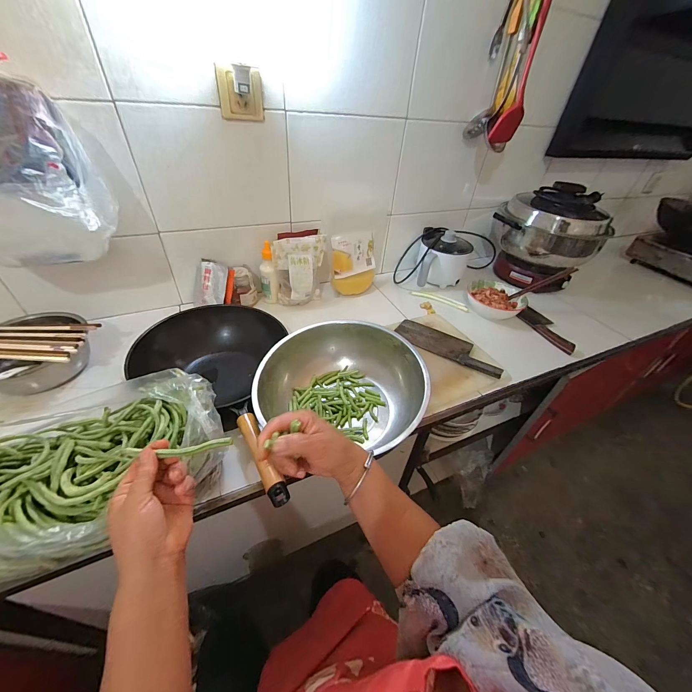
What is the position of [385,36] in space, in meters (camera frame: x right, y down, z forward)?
(0.089, -0.701, 0.683)

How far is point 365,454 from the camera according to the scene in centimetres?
37.2

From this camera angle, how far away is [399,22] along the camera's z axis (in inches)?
26.60

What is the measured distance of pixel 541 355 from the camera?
80.9cm

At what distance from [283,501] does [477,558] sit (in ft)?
0.86

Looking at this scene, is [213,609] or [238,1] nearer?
[238,1]

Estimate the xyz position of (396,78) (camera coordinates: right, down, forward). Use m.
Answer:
(0.124, -0.660, 0.746)

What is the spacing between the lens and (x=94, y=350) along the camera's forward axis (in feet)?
2.28

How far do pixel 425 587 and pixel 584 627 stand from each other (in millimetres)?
1170

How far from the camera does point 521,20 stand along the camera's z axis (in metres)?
0.72

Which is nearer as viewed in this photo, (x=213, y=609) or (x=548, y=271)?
(x=213, y=609)

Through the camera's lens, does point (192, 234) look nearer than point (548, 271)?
Yes

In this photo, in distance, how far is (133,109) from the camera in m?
0.59

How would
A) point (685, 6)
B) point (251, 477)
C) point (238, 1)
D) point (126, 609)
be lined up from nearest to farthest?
point (126, 609)
point (251, 477)
point (238, 1)
point (685, 6)

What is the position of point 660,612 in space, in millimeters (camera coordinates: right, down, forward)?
(1058, 894, 1015)

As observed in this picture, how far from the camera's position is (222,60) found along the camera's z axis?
1.954 ft

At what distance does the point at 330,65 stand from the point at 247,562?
1240 mm

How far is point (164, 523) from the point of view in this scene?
0.31 metres

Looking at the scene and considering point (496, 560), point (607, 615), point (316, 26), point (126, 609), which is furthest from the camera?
point (607, 615)

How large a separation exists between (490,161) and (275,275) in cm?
81.3

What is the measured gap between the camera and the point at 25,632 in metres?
0.58

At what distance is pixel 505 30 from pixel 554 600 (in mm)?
1705

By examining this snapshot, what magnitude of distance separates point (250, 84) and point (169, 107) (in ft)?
0.55
